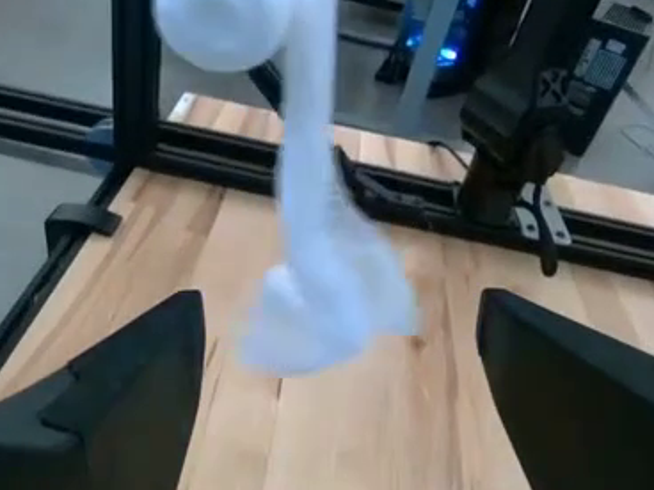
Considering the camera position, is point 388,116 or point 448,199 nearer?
point 448,199

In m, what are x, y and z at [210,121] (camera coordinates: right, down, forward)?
(-0.137, -0.145, 0.666)

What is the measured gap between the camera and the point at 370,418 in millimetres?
404

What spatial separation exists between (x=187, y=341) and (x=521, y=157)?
49.6 centimetres

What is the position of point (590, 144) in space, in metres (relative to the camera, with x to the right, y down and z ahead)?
(1.130, -0.434, 2.532)

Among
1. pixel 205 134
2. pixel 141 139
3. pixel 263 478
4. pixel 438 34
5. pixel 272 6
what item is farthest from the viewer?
pixel 438 34

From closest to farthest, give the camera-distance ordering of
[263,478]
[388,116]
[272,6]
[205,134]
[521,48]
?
[272,6] → [263,478] → [521,48] → [205,134] → [388,116]

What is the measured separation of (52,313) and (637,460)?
41.7cm

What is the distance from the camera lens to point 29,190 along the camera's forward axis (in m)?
1.573

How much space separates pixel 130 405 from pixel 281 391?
0.347 m

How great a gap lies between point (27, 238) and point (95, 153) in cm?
102.9

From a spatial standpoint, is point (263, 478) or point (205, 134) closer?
point (263, 478)

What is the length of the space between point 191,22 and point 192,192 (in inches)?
18.66

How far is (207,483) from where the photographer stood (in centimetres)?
34.2

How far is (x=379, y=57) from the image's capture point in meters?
2.776

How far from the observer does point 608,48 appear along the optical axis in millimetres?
2221

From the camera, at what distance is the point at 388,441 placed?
393mm

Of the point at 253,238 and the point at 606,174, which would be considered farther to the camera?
the point at 606,174

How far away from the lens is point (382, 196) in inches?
22.72

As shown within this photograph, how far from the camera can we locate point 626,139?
8.674ft

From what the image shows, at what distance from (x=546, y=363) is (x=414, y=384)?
36.2cm

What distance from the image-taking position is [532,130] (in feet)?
1.680

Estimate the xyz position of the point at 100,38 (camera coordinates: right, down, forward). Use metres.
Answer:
(-0.971, -0.887, 2.378)
